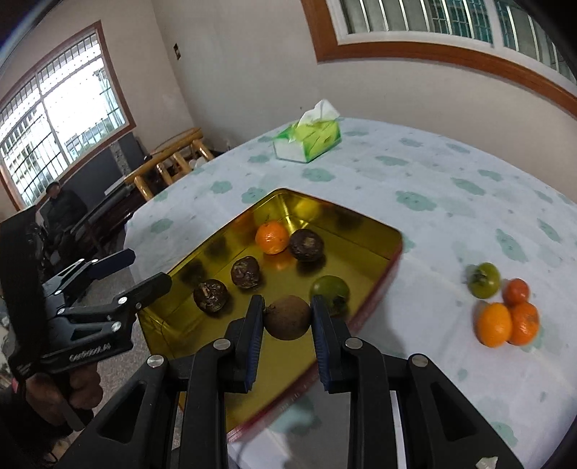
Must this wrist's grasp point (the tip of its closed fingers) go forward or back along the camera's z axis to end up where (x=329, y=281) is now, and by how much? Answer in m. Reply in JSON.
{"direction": "forward", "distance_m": 0.059}

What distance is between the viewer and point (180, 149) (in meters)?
0.82

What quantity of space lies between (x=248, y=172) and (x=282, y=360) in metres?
0.39

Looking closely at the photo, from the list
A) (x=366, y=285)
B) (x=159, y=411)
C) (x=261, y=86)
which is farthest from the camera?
(x=261, y=86)

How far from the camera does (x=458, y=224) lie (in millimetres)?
233

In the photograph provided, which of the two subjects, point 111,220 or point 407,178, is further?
point 111,220

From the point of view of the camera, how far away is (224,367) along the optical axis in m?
0.07

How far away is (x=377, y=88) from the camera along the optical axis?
0.64 meters

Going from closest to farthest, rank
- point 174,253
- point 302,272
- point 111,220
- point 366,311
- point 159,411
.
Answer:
point 159,411, point 366,311, point 302,272, point 174,253, point 111,220

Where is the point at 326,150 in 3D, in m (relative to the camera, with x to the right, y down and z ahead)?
(0.086, -0.207, 0.452)

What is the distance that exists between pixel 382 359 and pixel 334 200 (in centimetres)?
28.0

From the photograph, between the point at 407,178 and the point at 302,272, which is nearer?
the point at 302,272

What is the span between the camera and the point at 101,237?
166.5 cm

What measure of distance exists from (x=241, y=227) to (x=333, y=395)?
0.21 metres

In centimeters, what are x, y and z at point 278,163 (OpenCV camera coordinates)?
(-1.9, -17.7, 45.8)

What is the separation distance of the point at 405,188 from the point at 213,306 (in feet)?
1.05

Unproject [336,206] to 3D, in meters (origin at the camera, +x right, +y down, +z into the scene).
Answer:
(0.052, -0.041, 0.231)

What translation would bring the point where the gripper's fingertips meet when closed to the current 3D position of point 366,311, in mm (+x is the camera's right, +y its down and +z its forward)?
(63, 17, 36)

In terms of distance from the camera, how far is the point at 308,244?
238 mm

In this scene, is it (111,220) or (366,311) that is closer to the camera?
(366,311)

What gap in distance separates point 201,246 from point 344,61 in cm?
92.2

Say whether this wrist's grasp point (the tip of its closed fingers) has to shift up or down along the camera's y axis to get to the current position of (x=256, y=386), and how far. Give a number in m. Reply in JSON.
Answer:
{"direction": "down", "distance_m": 0.088}

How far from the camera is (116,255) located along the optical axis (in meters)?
0.18

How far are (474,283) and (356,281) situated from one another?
0.13 m

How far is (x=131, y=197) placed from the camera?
174.5 centimetres

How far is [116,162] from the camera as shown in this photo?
1760 millimetres

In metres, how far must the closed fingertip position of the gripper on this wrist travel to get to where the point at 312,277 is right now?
0.11
